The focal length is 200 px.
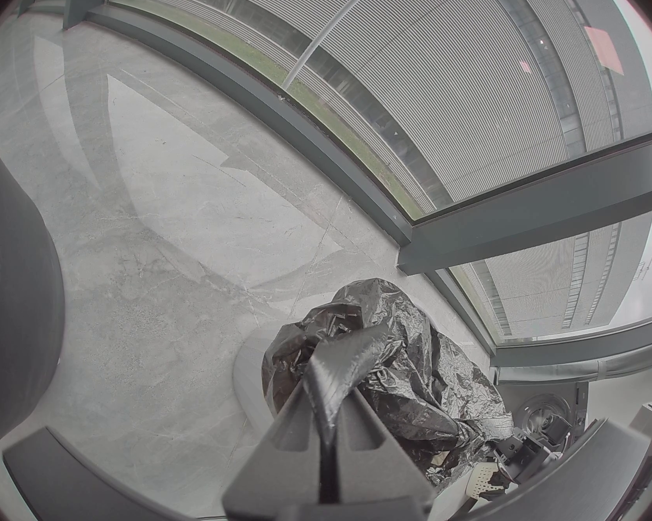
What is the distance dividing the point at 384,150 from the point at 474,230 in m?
0.30

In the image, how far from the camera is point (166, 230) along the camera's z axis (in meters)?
0.26

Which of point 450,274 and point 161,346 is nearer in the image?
point 161,346

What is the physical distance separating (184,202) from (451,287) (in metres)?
0.87

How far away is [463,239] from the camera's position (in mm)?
459

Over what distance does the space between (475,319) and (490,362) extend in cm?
72.4

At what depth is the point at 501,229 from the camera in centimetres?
38.5

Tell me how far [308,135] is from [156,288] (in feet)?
1.40

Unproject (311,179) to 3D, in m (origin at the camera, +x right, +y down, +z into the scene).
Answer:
(-0.033, -0.191, 0.461)

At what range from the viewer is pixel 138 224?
235 millimetres

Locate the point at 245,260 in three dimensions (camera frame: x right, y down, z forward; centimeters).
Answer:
(-13.8, 0.0, 33.5)

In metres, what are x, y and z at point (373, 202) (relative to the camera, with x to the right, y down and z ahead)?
(0.125, -0.155, 0.522)

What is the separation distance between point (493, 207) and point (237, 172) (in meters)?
0.61

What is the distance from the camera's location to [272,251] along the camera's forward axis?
0.37m

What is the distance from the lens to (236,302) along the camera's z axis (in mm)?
312

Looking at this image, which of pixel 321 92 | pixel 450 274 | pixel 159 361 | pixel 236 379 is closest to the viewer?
pixel 159 361

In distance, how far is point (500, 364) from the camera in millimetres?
1116

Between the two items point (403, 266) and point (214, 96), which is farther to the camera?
point (403, 266)

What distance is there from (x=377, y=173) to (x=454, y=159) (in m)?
0.21

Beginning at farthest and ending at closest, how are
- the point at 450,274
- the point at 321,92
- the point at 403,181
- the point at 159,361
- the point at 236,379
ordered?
1. the point at 450,274
2. the point at 403,181
3. the point at 321,92
4. the point at 236,379
5. the point at 159,361

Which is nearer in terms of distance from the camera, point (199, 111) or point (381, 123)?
point (199, 111)

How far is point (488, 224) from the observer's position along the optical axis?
41.6 cm

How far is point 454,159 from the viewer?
442 millimetres
